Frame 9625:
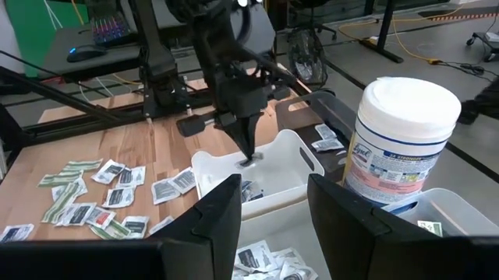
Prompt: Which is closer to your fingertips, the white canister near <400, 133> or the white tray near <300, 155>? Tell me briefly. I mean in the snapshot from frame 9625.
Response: The white canister.

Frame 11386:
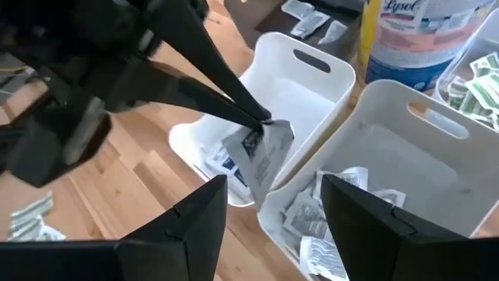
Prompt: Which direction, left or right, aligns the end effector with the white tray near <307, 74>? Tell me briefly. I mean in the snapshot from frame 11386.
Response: Easy: right.

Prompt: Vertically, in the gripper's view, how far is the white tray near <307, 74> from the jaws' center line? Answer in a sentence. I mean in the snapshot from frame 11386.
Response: Offset is 1.9 cm up.

